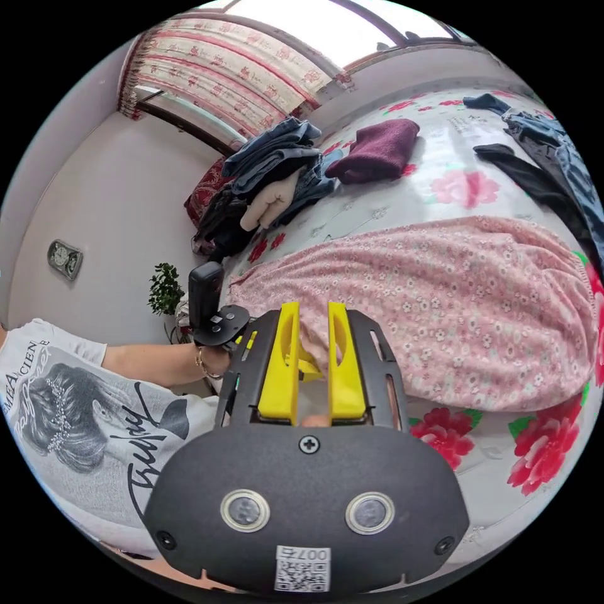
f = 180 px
depth to the spot at (324, 261) (metres): 0.369
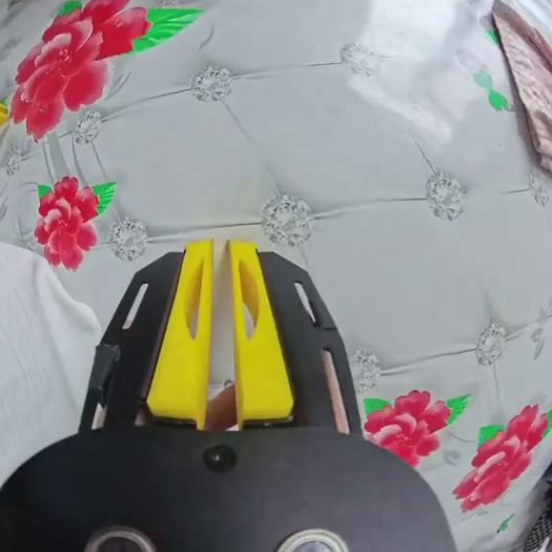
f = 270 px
depth to the spot at (95, 163) (metres): 0.106
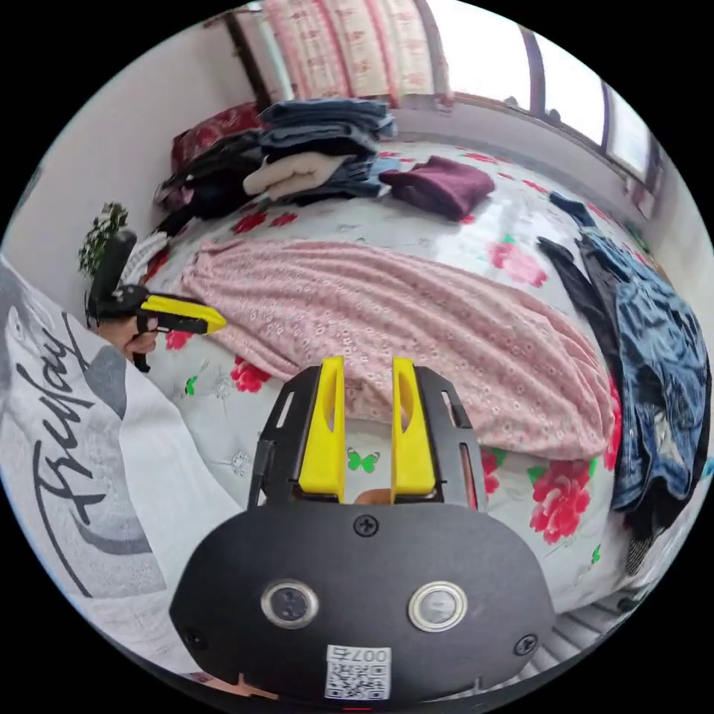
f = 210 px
depth to the spot at (314, 359) (metres): 0.275
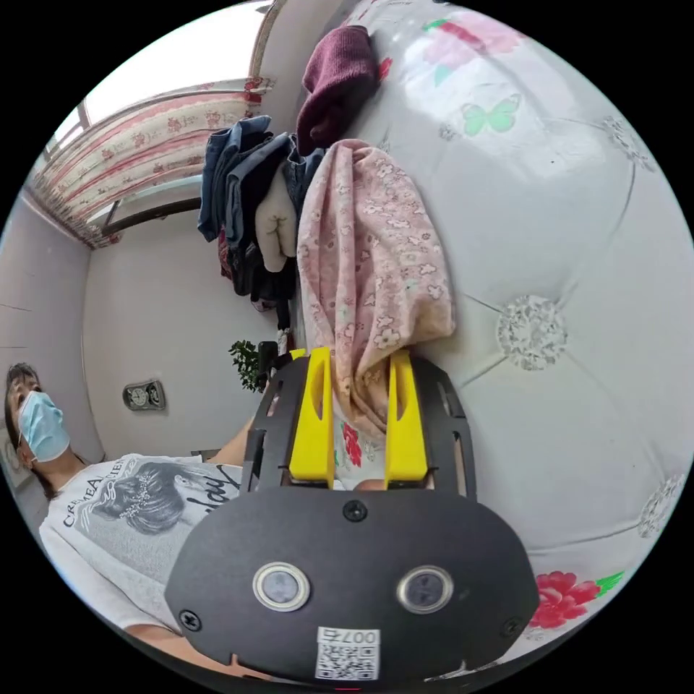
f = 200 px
depth to the spot at (506, 337) (metres): 0.065
